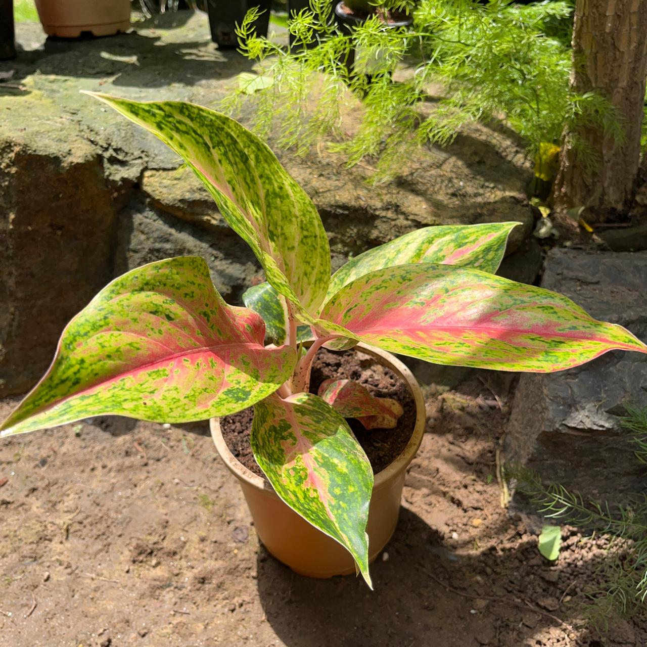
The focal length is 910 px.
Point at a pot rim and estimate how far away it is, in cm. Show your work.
Position in the image: (383, 472)
Edge pixels: (226, 466), (422, 406)
Apparent size = √((422 - 226)² + (466 - 406)²) = 205 px
Actual size ≈ 14.5 cm
Depth = focal length · actual size / apparent size = 910 · 14.5 / 205 = 64.4 cm
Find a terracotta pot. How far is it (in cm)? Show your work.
Position in the image: (305, 536)
Edge pixels: (268, 549), (424, 421)
Apparent size = √((424 - 268)² + (549 - 421)²) = 202 px
Actual size ≈ 15.0 cm
Depth = focal length · actual size / apparent size = 910 · 15.0 / 202 = 67.6 cm
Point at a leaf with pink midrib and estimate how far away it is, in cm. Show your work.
Position in the image: (246, 191)
Edge pixels: (106, 94), (328, 283)
Apparent size = √((328 - 106)² + (283 - 94)²) = 292 px
Actual size ≈ 17.1 cm
Depth = focal length · actual size / apparent size = 910 · 17.1 / 292 = 53.3 cm
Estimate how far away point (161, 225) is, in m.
0.843
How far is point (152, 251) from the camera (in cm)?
84.3
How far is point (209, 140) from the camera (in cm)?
51.6
